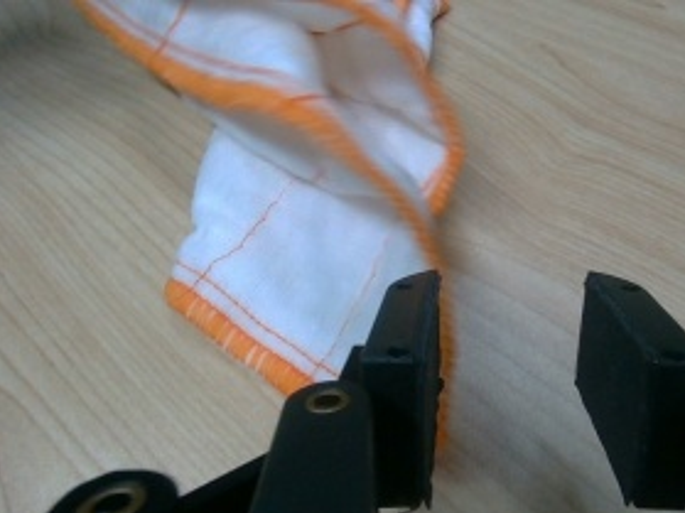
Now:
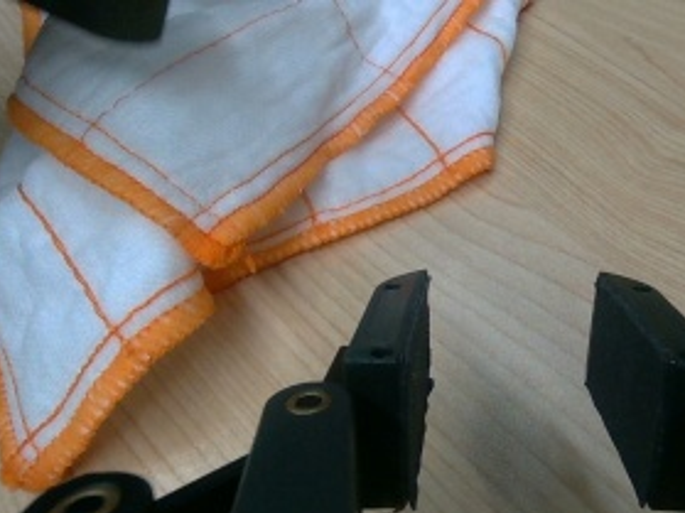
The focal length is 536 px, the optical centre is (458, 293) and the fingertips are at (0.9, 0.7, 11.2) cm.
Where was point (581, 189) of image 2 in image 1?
[494, 186]
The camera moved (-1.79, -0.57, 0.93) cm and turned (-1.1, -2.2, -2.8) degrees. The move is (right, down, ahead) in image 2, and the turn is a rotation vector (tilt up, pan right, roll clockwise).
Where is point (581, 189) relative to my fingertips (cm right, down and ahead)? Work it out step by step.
In image 1: (494, 186)
Lens distortion: small
Without the rotation = (494, 186) rotated by (1.1, 2.2, 2.8) degrees = (520, 177)
Parallax in x = 520 - 581 = -61 px
Pixels from centre = 520 - 458 = 62 px
Depth = (focal length * move right - pixels from centre * move ahead) / parallax = (536 * (-1.79) - 62 * 0.93) / (-61) = (-959.44 - 57.66) / (-61) = -1017.1 / (-61) = 16.7 cm
Right of the camera = (x - centre x) * depth / focal length = (581 - 458) * 16.7 / 536 = 3.8 cm
Down from the camera = (y - centre y) * depth / focal length = (189 - 293) * 16.7 / 536 = -3.2 cm
From the fingertips = (right, down, depth) - fingertips = (3.8, -3.2, 16.7) - (0.9, 0.7, 11.2) = (2.9, -3.9, 5.5) cm
Between the fingers? no
